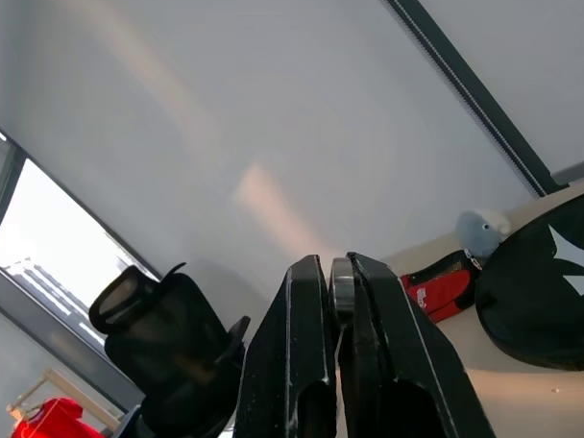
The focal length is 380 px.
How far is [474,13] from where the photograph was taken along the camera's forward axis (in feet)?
2.099

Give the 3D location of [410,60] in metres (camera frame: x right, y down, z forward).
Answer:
(0.238, -0.319, 0.758)

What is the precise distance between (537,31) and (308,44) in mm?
425

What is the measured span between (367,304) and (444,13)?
747 millimetres

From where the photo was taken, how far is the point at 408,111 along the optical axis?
0.811 m

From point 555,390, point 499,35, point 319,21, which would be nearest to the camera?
point 555,390

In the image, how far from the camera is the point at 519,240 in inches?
18.71

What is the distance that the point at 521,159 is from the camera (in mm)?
712

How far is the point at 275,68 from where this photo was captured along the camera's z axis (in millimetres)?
880

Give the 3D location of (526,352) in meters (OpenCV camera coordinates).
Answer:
(0.227, 0.129, 0.361)

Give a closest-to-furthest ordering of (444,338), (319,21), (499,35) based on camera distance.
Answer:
(444,338), (499,35), (319,21)

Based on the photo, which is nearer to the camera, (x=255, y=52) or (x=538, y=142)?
(x=538, y=142)

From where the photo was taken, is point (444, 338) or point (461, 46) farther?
point (461, 46)

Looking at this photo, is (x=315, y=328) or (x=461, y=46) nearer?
(x=315, y=328)

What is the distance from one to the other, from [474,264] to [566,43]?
391 mm

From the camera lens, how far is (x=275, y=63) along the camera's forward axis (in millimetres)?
874

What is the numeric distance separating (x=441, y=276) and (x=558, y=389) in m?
0.229

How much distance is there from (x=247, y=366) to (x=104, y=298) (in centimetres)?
151.6

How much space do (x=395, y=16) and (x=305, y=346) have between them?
0.807m

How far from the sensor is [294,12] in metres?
0.796

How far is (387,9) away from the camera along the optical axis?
2.386 ft

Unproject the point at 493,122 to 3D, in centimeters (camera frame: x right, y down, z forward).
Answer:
(38.5, -18.5, 72.0)

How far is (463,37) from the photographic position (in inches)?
26.44
